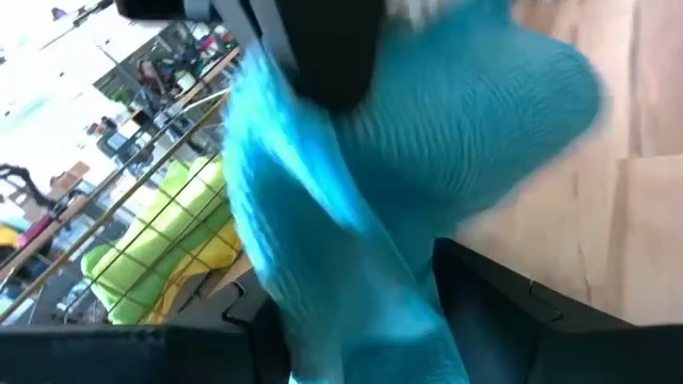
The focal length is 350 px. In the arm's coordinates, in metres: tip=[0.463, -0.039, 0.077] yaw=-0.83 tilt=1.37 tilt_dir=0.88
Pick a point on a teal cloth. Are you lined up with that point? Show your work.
Teal cloth: pixel (352, 256)
Spot straight below the gripper: (479, 375)
Error right in the picture ≈ 0.005 m (measured in the arm's xy plane; from this camera angle, the point appears left of the landing spot)
Error up in the picture ≈ -0.025 m (measured in the arm's xy plane; from this camera angle, the point appears above the landing spot)
Picture right, in the arm's axes = (cos(yaw), sin(yaw)) = (cos(-0.83), sin(-0.83)) = (0.675, -0.738)
Picture up, in the arm's axes = (-sin(yaw), cos(yaw)) = (0.738, 0.675)
Move = error right * picture right + error up * picture up = 0.005 * (0.675, -0.738) + (-0.025) * (0.738, 0.675) = (-0.015, -0.021) m
Goal = tip + move = (0.463, -0.039) + (-0.015, -0.021) = (0.448, -0.060) m
Distance to move = sqrt((-0.015)^2 + (-0.021)^2) = 0.026 m
Lined up (within 0.02 m)? 0.026 >= 0.02, so no
